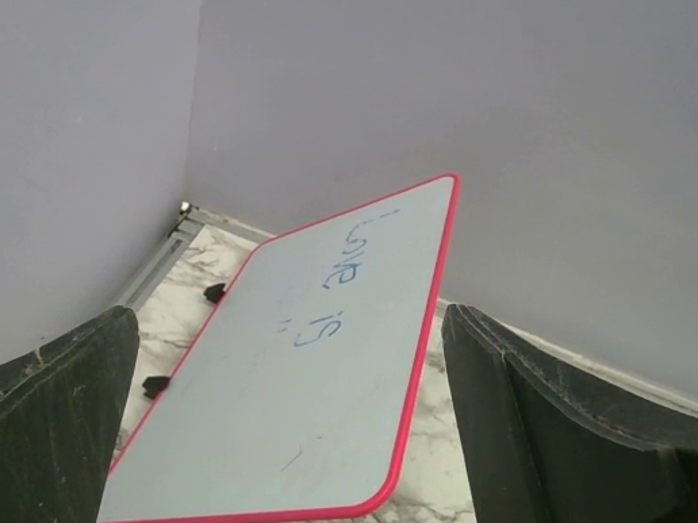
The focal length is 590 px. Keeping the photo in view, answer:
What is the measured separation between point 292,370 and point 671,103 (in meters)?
0.468

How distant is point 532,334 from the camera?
33.90 inches

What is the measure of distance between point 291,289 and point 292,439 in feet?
0.755

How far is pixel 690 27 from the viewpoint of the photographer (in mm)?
559

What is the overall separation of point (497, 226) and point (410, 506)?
354 millimetres

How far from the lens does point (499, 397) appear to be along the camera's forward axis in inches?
4.27

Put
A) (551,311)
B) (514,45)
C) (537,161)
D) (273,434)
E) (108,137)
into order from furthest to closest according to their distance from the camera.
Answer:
(551,311), (537,161), (514,45), (108,137), (273,434)

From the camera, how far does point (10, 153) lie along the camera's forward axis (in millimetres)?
434

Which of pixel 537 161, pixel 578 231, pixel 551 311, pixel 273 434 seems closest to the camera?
pixel 273 434

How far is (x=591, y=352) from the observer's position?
85.0 cm

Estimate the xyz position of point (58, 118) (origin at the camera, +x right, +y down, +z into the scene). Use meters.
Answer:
(-0.245, -0.121, 0.478)

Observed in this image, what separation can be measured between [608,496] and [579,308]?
2.584ft

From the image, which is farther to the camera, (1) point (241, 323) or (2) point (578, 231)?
(2) point (578, 231)

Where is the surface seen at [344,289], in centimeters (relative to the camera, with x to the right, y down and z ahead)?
(-0.5, 2.7, 56.9)

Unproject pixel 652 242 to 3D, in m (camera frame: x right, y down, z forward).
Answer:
(0.362, -0.023, 0.713)

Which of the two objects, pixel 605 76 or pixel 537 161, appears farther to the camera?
pixel 537 161

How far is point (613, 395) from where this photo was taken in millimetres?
91

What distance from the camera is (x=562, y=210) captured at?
71.9 cm

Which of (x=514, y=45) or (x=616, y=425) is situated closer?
(x=616, y=425)

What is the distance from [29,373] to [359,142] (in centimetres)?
66.3

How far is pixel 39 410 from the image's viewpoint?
3.67 inches

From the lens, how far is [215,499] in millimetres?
413

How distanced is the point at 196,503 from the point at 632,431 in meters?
0.408
